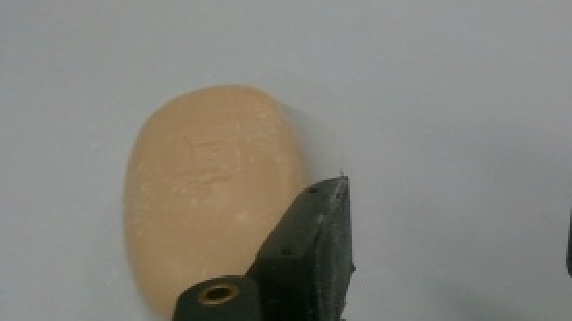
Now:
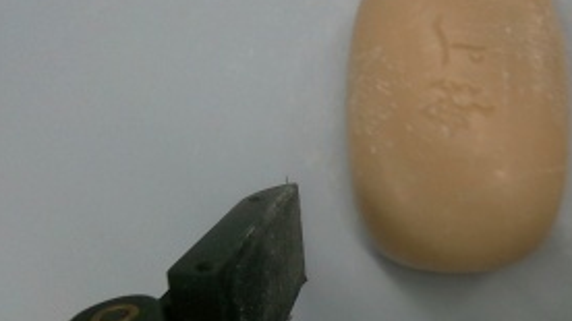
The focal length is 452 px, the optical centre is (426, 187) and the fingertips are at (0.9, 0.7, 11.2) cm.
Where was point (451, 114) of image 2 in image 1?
[198, 189]
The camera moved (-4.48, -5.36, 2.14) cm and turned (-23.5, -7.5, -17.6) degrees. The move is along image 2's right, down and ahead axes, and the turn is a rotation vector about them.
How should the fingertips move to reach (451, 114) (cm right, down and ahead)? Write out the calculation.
Match in image 1: (198, 189)
Lens distortion: small
Corrected for the turn = (198, 189) rotated by (23.5, 7.5, 17.6) degrees = (286, -66)
Disparity in y = -66 - 114 = -180 px
Pixels from centre = -66 - 187 = -253 px
Depth = (focal length * move down - pixels from centre * move ahead) / disparity = (452 * (-5.36) - (-253) * 2.14) / (-180) = (-2422.72 - (-541.42)) / (-180) = -1881.3 / (-180) = 10.5 cm
Right of the camera = (x - centre x) * depth / focal length = (451 - 426) * 10.5 / 452 = 0.6 cm
Down from the camera = (y - centre y) * depth / focal length = (114 - 187) * 10.5 / 452 = -1.7 cm
Offset = (right, down, depth) - fingertips = (0.6, -1.7, 10.5) - (0.9, 0.7, 11.2) = (-0.3, -2.4, -0.7) cm
Is that point where the fingertips would close? no
